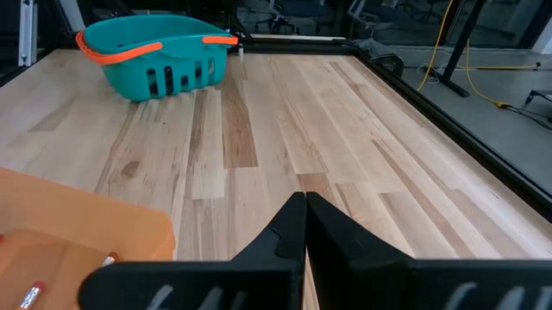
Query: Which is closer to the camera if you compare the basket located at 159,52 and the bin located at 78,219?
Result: That's the bin.
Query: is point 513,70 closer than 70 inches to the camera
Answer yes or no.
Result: no
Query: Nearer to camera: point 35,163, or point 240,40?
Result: I'd say point 35,163.
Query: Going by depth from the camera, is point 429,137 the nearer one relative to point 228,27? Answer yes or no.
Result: yes
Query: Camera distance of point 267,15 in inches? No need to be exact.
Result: Roughly 127 inches from the viewpoint.
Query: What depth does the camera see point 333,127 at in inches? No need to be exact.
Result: 18 inches.
